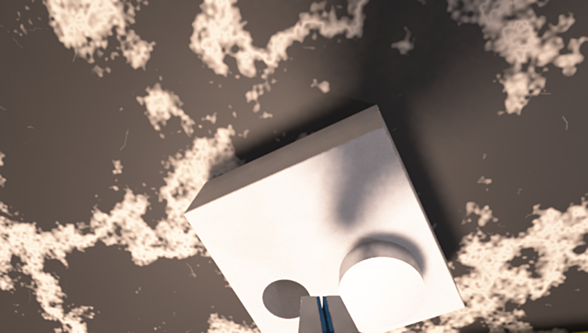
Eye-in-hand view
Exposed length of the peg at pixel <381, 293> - 0.5 in
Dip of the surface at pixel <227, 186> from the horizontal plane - 90 deg
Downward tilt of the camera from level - 67 deg
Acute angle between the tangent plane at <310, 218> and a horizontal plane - 0 deg
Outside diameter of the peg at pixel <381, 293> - 1.6 in
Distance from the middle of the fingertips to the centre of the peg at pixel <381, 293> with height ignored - 1.1 in
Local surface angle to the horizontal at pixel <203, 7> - 0 deg
